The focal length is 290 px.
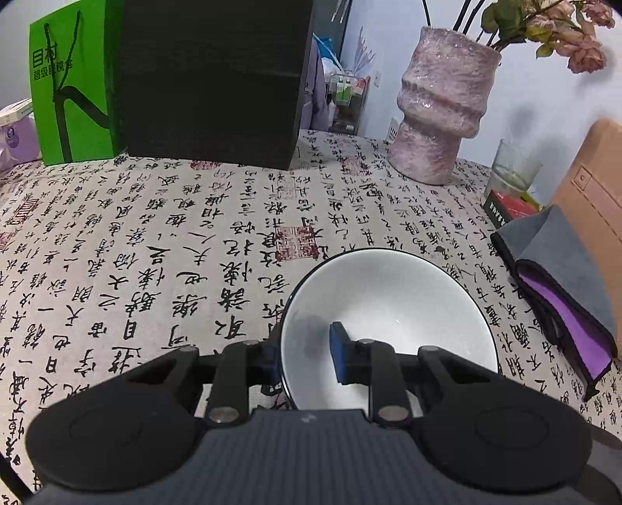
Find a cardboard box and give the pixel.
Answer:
(595, 187)

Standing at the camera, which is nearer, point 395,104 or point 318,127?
point 318,127

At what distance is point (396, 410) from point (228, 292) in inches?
7.33

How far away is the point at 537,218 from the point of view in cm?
30.2

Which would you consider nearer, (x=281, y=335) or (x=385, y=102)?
(x=281, y=335)

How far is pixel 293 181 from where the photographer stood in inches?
14.05

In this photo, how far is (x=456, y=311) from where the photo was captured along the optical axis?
150 millimetres

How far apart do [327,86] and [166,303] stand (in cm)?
180.6

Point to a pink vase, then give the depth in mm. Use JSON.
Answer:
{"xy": [439, 109], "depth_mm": 333}

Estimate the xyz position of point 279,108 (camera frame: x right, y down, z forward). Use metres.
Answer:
(-0.036, -0.183, 0.318)

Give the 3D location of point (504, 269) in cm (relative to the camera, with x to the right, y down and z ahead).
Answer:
(23.4, 1.3, 29.3)

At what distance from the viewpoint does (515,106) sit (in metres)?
0.53

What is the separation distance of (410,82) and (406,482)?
43.9 centimetres

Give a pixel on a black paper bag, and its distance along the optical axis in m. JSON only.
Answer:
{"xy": [214, 78], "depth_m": 0.290}

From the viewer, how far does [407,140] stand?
40.2cm

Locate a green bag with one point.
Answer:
(74, 86)

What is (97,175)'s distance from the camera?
317 millimetres

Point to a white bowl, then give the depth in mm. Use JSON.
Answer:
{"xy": [389, 303], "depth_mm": 167}

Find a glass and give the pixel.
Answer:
(513, 167)

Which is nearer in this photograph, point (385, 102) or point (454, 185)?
point (454, 185)

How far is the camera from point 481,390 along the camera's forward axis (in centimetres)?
6.2

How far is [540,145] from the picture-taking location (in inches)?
18.72

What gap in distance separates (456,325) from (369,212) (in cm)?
20.6
